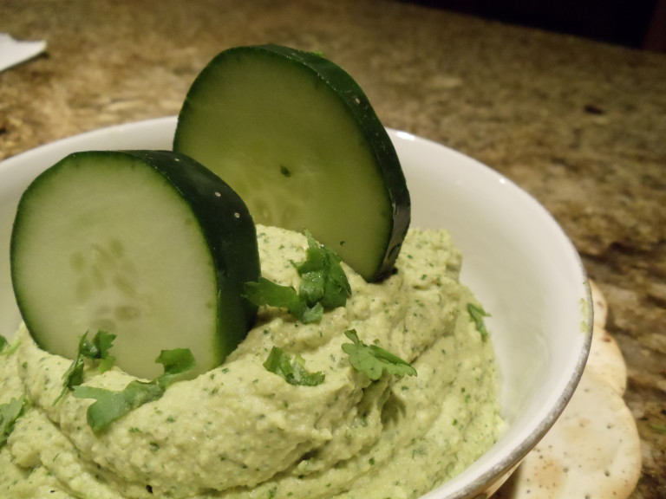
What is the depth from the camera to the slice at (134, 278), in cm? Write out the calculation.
Opposite edges: (10, 264), (260, 265)
Real span across the view: about 5.0 cm
Span in pixels = sqrt((260 - 10)^2 + (265 - 264)^2) = 250 px
Focal length: about 850 px
Distance = focal length * real span / span in pixels = 850 * 5.0 / 250 = 17.0 cm
